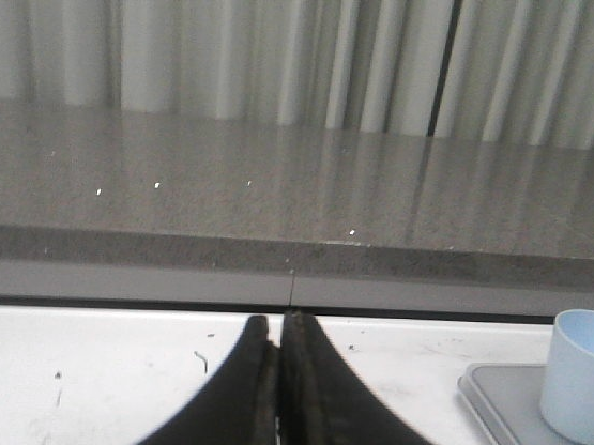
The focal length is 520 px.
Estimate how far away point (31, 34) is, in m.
1.05
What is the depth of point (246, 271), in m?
0.57
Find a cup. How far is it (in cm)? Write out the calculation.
Location: (584, 384)
Edges: (583, 310), (583, 443)
Apparent size = 443 - 310 = 133 px
Actual size ≈ 10.0 cm
Distance = focal length × actual size / apparent size = 520 × 10.0 / 133 = 39.1 cm
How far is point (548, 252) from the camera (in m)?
0.60
